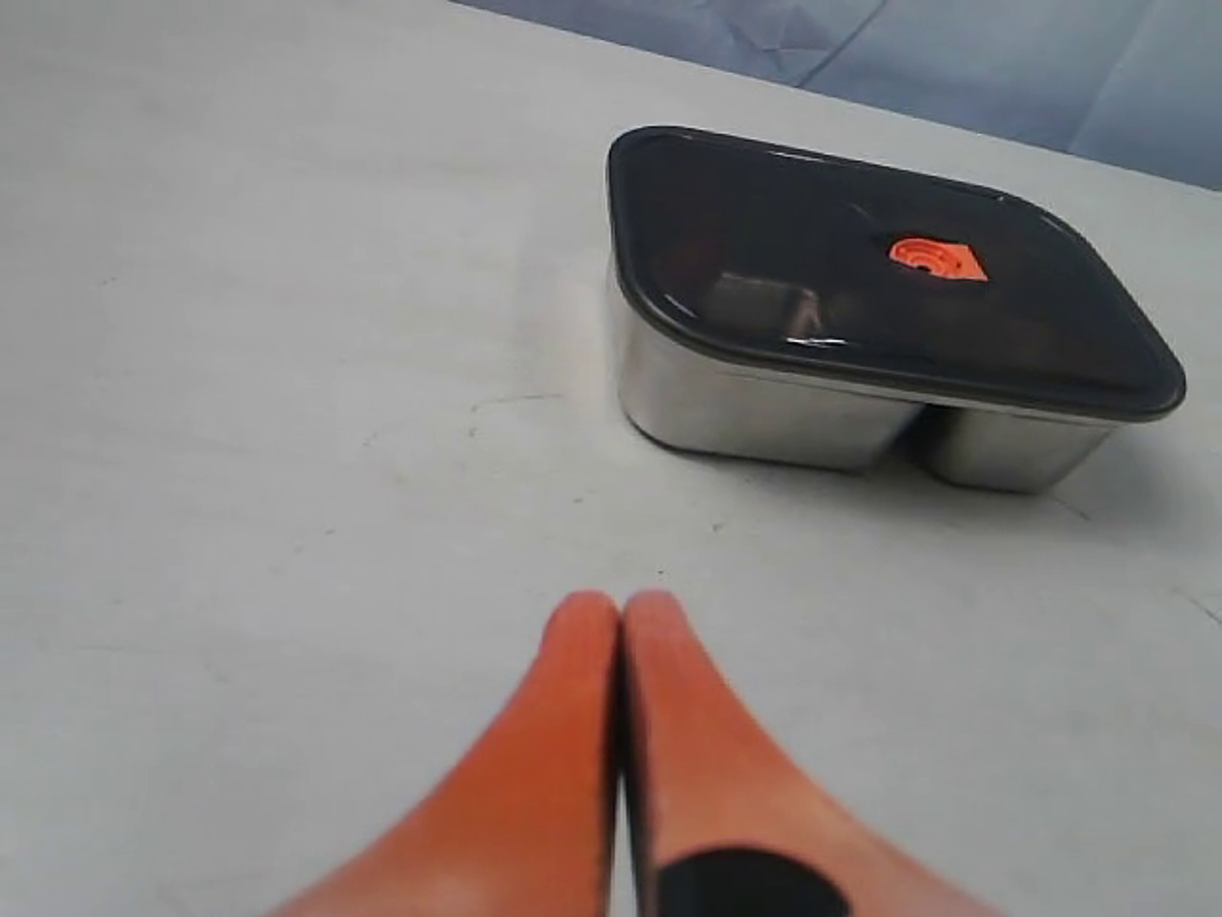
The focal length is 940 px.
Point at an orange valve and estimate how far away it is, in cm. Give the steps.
Pixel: (944, 258)
Opposite edges: (890, 252), (981, 265)
Span in the image = √((981 − 890)² + (265 − 252)²) = 92 px
Real span ≈ 3.9 cm
Distance from the camera = focal length × real span ÷ span in the image = 940 × 3.9 ÷ 92 = 39.8 cm
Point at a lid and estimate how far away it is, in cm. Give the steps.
Pixel: (770, 256)
Opposite edges: (613, 227), (1152, 327)
Span in the image = √((1152 − 613)² + (327 − 227)²) = 548 px
Real span ≈ 22.4 cm
Distance from the camera = focal length × real span ÷ span in the image = 940 × 22.4 ÷ 548 = 38.4 cm
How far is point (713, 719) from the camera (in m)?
0.09
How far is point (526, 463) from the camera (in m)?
0.34
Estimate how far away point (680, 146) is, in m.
0.41
